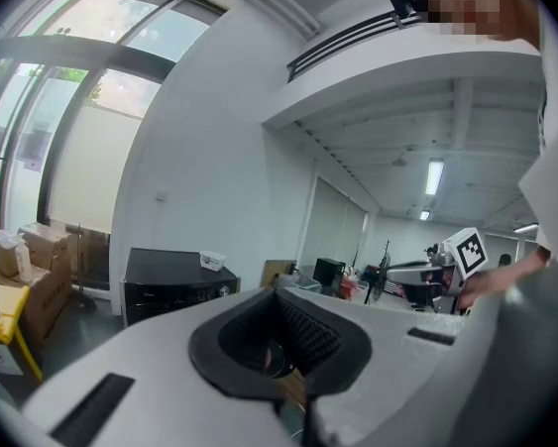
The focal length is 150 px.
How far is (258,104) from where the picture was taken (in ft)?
5.014

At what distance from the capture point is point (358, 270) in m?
4.911

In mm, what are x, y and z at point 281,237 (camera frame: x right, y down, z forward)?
(43, 201, 2147)

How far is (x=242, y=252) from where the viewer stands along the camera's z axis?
1744 mm

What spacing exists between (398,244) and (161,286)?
5.932m

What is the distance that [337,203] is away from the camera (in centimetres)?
336.6

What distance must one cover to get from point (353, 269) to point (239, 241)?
413.4cm

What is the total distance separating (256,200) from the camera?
176.3cm

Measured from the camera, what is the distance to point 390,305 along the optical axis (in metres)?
3.117

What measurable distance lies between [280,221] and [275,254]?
47.5cm

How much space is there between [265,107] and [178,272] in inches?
79.44

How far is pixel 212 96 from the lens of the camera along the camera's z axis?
3.841 feet

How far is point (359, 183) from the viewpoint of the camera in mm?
3590

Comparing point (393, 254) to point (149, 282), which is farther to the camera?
point (393, 254)

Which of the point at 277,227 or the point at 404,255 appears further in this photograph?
the point at 404,255

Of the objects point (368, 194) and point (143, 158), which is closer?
point (143, 158)

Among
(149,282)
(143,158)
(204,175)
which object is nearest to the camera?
(149,282)

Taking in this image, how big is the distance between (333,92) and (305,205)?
1.671 m

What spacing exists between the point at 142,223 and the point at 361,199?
4846 mm

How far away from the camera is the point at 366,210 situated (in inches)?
187.98

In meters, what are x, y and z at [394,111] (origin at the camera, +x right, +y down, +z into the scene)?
(1.251, -1.167, 1.114)

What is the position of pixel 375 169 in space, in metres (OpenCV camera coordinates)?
(1.925, -1.044, 2.585)

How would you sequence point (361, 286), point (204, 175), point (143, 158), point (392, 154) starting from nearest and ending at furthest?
1. point (143, 158)
2. point (204, 175)
3. point (392, 154)
4. point (361, 286)
